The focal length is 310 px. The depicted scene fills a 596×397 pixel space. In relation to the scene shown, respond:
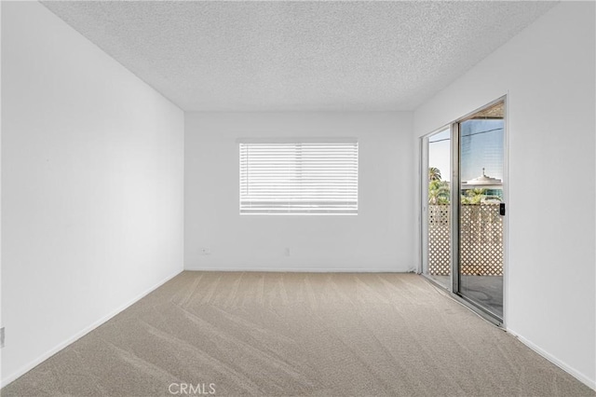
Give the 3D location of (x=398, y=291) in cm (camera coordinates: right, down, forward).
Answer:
(125, 116, 392)

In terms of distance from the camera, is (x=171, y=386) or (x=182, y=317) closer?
(x=171, y=386)

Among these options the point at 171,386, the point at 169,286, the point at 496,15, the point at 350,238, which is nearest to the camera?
the point at 171,386

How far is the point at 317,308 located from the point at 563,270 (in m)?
2.11

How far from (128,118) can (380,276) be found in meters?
3.87

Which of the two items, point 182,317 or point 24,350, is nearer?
point 24,350

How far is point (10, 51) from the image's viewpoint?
2.01 meters

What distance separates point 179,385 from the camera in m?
1.97

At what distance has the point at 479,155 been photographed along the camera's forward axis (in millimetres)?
3309

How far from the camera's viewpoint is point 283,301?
11.5 ft

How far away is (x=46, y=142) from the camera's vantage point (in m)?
2.28

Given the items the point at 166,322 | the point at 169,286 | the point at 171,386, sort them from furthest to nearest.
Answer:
the point at 169,286 → the point at 166,322 → the point at 171,386

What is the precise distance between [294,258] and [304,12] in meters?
3.52

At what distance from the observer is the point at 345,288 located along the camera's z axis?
4043 millimetres

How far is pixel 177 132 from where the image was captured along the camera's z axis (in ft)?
15.5

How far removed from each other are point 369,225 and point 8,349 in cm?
421

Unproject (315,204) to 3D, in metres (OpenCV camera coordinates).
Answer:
(0.28, 0.10, 5.02)

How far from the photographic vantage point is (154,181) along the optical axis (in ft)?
13.1

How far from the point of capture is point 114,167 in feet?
10.3

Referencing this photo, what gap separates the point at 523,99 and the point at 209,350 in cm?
318

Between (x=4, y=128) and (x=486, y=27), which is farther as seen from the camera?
(x=486, y=27)

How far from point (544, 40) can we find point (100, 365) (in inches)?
156

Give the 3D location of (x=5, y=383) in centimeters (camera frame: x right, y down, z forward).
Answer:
(-183, 115, 196)
